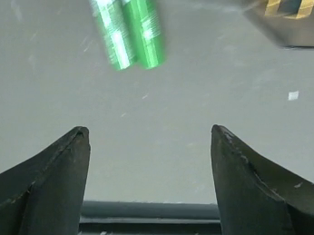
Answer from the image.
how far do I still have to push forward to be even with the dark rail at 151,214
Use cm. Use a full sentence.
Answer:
Ignoring sideways offset, the dark rail at 151,214 is ahead of the fingertips along the tool axis by 4.2 centimeters.
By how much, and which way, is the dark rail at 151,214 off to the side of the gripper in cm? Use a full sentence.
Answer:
With respect to the gripper tips, the lateral displacement of the dark rail at 151,214 is 0.3 centimeters to the right.
